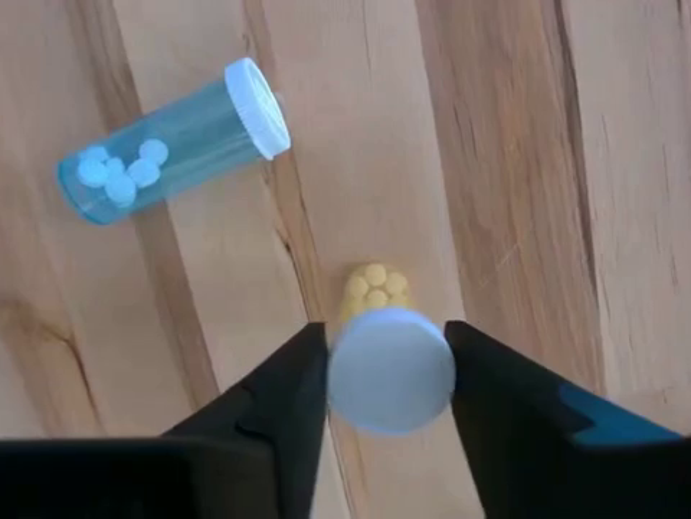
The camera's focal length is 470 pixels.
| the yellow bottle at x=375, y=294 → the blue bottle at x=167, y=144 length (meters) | 0.077 |
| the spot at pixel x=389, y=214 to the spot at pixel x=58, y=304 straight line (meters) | 0.115 |
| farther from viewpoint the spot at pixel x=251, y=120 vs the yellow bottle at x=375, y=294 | yellow bottle at x=375, y=294 |
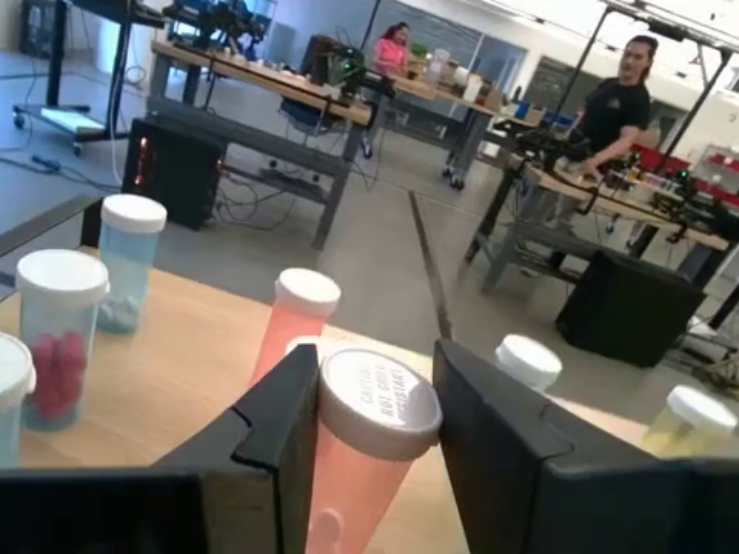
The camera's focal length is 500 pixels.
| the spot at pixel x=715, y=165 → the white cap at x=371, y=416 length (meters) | 5.056 |
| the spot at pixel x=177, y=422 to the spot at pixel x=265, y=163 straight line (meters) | 3.311 |
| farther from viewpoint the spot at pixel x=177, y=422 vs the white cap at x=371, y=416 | spot at pixel x=177, y=422 |
